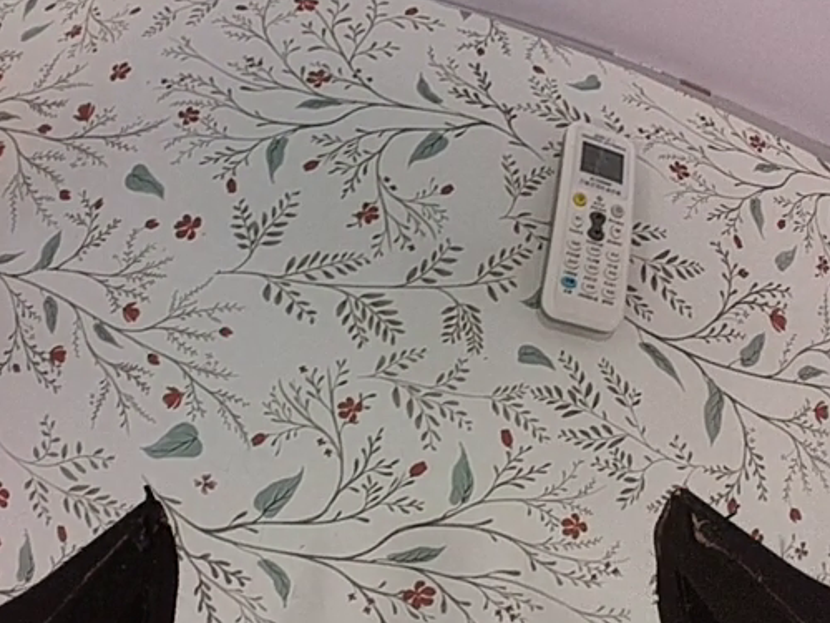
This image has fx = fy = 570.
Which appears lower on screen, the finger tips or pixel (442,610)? In the photo, pixel (442,610) appears lower than the finger tips.
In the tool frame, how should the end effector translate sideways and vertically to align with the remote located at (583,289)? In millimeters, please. It's 96mm right and 64mm down in the gripper's frame.
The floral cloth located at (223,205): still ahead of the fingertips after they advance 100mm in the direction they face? yes
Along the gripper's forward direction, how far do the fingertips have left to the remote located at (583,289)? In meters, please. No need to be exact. Roughly 0.20m ahead of the tips.
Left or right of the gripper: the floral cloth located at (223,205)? Looks like left.
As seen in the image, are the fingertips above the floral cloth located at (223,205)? No.
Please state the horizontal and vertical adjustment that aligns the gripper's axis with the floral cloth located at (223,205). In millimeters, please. The gripper should go 110mm left and 31mm down.
